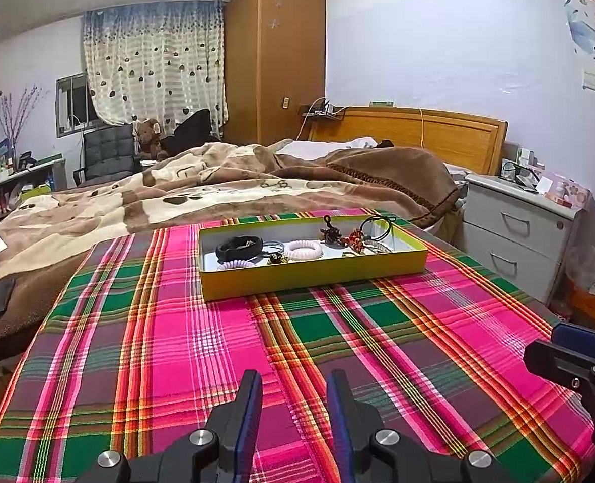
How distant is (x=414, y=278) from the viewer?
368 mm

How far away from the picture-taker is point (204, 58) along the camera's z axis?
2.386 meters

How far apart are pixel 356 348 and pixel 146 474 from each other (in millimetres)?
213

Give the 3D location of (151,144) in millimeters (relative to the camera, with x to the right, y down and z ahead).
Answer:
(-1204, -863, 2311)

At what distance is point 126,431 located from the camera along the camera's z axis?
0.153 m

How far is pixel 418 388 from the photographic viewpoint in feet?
0.656

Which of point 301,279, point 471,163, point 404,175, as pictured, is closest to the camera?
point 301,279

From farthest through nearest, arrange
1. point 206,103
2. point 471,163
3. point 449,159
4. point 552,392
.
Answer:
point 206,103, point 449,159, point 471,163, point 552,392

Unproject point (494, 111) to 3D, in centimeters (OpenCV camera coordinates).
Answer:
(91.8, -67.0, 117.1)

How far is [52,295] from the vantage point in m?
0.438

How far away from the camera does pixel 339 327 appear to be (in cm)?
27.3

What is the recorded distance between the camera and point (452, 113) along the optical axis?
51.45 inches

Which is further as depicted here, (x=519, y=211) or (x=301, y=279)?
(x=519, y=211)

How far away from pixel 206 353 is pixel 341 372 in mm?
162

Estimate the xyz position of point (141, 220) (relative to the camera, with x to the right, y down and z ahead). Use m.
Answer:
(-0.434, -0.074, 0.788)

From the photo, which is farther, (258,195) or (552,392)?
(258,195)

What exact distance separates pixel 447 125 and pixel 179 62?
2275 millimetres

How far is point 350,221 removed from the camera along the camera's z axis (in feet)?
1.631

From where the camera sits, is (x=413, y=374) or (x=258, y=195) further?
(x=258, y=195)

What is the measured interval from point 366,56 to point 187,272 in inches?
79.76

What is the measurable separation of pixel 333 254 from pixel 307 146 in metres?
1.581

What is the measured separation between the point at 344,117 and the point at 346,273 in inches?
74.27

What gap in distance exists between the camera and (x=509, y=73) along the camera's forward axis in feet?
3.411
